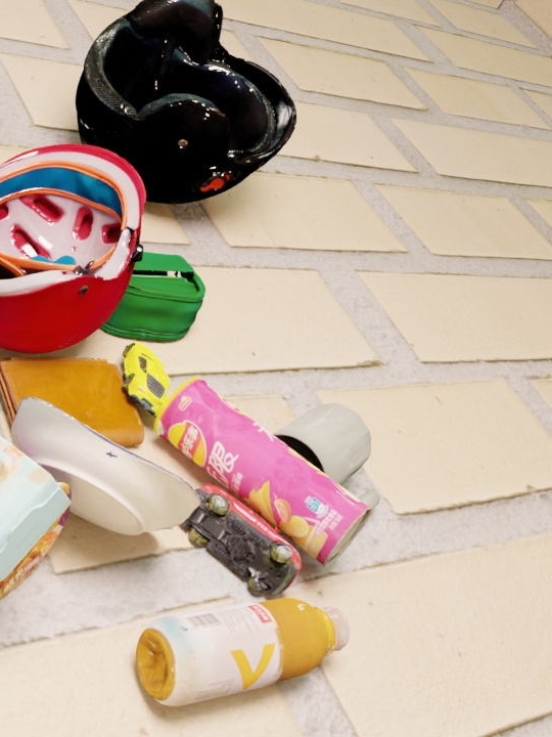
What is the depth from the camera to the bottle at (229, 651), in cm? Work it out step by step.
Opposite edges: (134, 666), (349, 634)
Actual span across the line of sight ≈ 17.7 cm
Span in the image = sqrt((349 - 134)^2 + (666 - 634)^2) = 217 px
Focal length ≈ 940 px
Distance from the camera = focal length * actual span / span in the image = 940 * 17.7 / 217 = 76.7 cm
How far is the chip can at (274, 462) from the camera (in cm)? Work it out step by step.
Opposite edges: (172, 399), (351, 538)
Actual span across the line of sight ≈ 21.4 cm
Span in the image = sqrt((351 - 172)^2 + (538 - 399)^2) = 227 px
Distance from the camera = focal length * actual span / span in the image = 940 * 21.4 / 227 = 88.6 cm
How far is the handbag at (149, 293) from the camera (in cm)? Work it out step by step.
Opposite edges: (181, 256), (136, 340)
Actual span across the line of sight ≈ 10.7 cm
Span in the image = sqrt((181 - 136)^2 + (340 - 256)^2) = 95 px
Distance from the camera = focal length * actual span / span in the image = 940 * 10.7 / 95 = 105.9 cm
